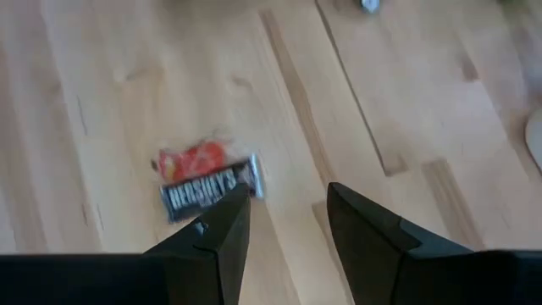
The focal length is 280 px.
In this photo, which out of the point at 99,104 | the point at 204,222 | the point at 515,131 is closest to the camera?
the point at 204,222

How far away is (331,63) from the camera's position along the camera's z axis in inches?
8.17

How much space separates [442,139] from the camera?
0.19m

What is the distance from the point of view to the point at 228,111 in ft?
0.70

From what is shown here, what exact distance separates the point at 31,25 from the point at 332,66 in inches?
10.36

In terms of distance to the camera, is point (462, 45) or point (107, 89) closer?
point (462, 45)

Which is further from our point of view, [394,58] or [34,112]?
[34,112]

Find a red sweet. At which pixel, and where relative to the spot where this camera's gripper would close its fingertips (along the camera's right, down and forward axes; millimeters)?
[203,157], offset (-59, -14, 96)

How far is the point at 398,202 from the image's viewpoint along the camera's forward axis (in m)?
0.19

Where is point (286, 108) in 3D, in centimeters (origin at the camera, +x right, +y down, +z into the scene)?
(1.3, -3.2, 20.8)

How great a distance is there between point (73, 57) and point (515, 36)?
345 mm

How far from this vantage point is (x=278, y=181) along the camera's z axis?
0.20m

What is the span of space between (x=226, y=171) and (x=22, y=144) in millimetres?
181

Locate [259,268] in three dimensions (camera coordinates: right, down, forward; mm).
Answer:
(-7, 85, 199)

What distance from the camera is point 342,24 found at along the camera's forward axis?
0.21m

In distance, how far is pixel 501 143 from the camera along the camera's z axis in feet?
0.62

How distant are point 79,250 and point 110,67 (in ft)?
0.49

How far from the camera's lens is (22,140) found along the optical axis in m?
0.23
